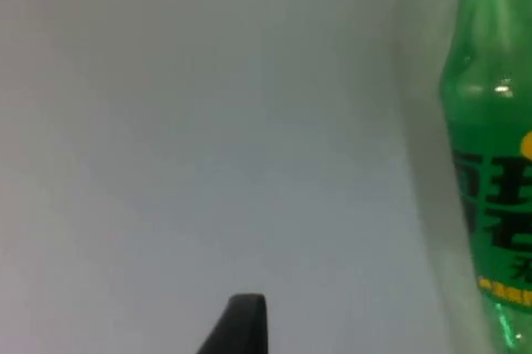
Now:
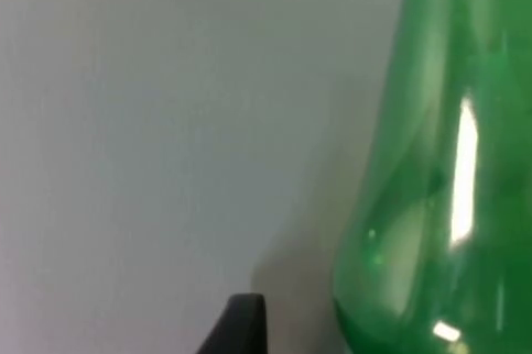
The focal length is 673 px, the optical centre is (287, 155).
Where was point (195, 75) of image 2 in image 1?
[352, 7]
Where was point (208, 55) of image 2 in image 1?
out of view
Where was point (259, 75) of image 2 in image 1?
[383, 5]
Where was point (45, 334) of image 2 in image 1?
[279, 151]
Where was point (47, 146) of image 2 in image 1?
[280, 49]
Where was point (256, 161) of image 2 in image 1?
[382, 49]
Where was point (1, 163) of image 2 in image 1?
[258, 59]
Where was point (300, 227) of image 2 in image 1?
[405, 83]
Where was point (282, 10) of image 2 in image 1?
out of view
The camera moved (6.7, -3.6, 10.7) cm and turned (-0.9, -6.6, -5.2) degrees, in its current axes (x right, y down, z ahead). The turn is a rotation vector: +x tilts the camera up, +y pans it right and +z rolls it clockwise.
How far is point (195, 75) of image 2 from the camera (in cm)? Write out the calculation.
Match in image 1: (352, 7)
Lens distortion: small
With the camera's turn undone = (352, 7) rotated by (0.9, 6.6, 5.2) degrees = (446, 3)
Disparity in x = 446 - 195 = 251 px
Pixels from centre = 446 - 287 = 159 px
Depth = (focal length * move right - pixels from centre * move ahead) / disparity = (673 * 6.7 - 159 * 10.7) / 251 = (4509.1 - 1701.3) / 251 = 2807.8 / 251 = 11.2 cm
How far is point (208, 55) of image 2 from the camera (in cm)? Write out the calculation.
Match in image 1: out of view, so can't triangulate
Estimated depth ≈ 11.2 cm
